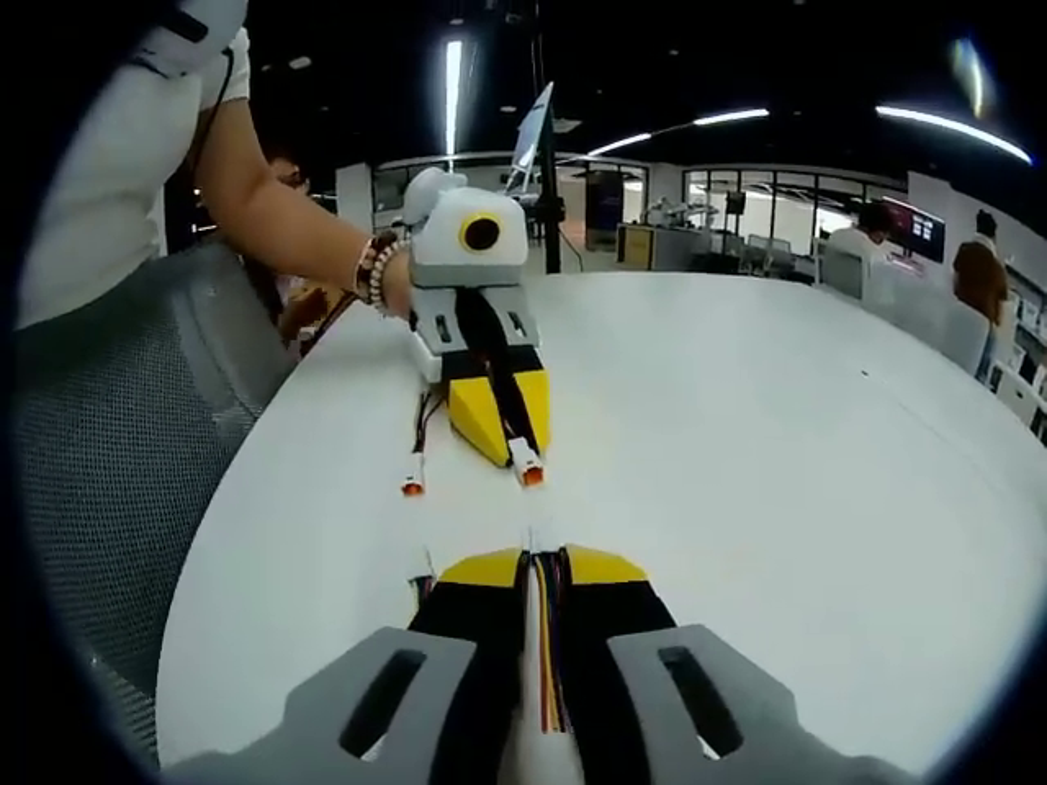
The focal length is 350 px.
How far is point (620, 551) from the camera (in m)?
0.127
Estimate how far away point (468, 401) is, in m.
0.175
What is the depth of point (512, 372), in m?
0.192
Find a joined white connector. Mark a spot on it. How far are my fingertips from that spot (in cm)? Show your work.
Where the fingertips would meet: pixel (564, 540), depth ~ 12.8 cm
Joined white connector: pixel (529, 466), depth ~ 16.3 cm
Forward = object depth - fingertip depth = 16.3 - 12.8 = 3.5 cm
Right of the fingertips ~ -1.4 cm
Down from the fingertips ~ -2.3 cm
Straight-line distance = sqrt(forward**2 + right**2 + down**2) = sqrt(3.5**2 + (-1.4)**2 + (-2.3)**2) = 4.4 cm
